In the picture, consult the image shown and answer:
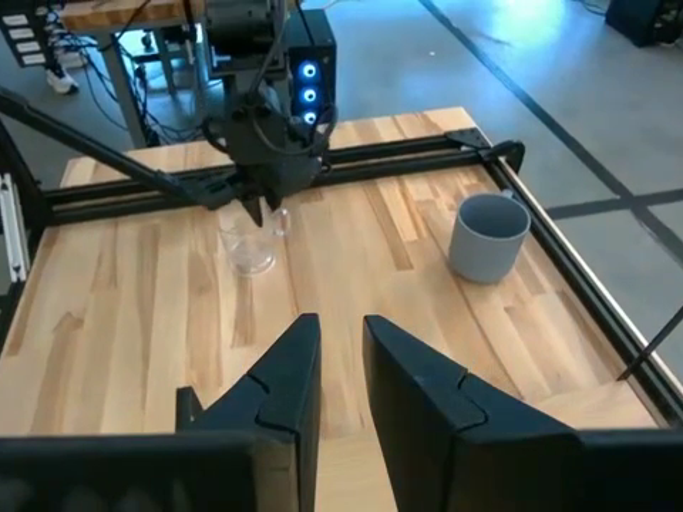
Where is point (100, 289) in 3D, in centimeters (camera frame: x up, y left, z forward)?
(-4.6, 33.1, 61.3)

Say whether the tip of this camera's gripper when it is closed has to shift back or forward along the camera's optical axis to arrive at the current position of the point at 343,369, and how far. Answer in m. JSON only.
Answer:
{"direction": "forward", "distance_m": 0.425}

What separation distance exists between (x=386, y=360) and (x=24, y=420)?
0.555m

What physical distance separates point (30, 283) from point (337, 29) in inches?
133.09

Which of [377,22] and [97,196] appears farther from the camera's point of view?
[377,22]

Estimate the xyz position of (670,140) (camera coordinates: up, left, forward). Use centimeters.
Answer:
(58.0, -164.2, 242.5)

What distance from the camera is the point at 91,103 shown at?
255.8 centimetres

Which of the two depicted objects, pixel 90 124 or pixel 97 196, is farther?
pixel 90 124

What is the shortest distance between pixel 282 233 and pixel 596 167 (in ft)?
6.803

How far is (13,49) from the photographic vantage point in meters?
1.466

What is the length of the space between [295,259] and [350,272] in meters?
0.081

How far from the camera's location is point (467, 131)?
83.6cm

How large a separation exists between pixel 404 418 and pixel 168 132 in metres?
2.405

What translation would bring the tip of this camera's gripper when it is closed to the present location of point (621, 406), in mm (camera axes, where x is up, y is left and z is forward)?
(-125, -263, 351)

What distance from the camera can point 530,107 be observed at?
104.40 inches

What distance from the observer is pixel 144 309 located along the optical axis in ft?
1.938

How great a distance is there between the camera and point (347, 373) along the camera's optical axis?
1.744ft

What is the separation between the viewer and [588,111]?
2.620 metres

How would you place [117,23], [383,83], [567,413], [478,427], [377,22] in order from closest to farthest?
[478,427] < [567,413] < [117,23] < [383,83] < [377,22]

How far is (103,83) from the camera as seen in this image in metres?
2.671

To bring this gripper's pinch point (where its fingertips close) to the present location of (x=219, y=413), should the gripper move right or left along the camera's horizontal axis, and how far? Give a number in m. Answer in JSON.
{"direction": "left", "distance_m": 0.019}

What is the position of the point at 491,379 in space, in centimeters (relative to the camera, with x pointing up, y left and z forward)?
(-13.7, -16.6, 52.8)

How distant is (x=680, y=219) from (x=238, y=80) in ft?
7.161

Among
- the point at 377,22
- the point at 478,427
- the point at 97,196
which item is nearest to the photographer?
the point at 478,427

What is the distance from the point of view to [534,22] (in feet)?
11.476

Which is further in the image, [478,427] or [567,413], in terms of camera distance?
[567,413]

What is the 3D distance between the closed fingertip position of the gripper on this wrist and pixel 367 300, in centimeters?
49.7
